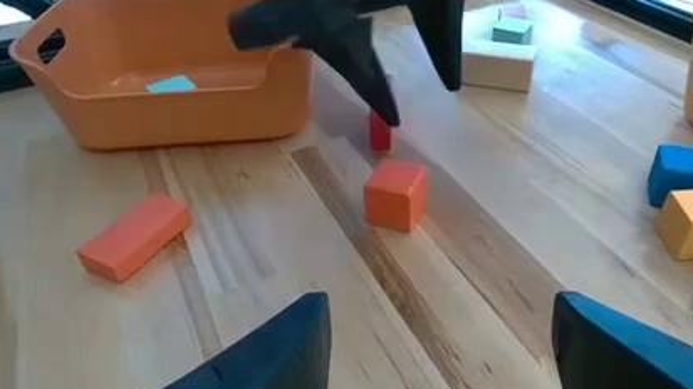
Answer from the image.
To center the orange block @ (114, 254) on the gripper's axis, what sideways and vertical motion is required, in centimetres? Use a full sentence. Aligning the claw with the orange block @ (114, 254) in gripper coordinates takes 16.8 centimetres to the left and 6.8 centimetres down.
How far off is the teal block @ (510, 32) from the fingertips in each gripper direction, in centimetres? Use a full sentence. My fingers reach the teal block @ (510, 32) once I move 9.2 centimetres to the right, 4.2 centimetres up and 42.3 centimetres forward.
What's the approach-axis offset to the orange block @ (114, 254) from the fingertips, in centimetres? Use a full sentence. Measured along the approach axis, the fingertips are short of the orange block @ (114, 254) by 18.2 centimetres.
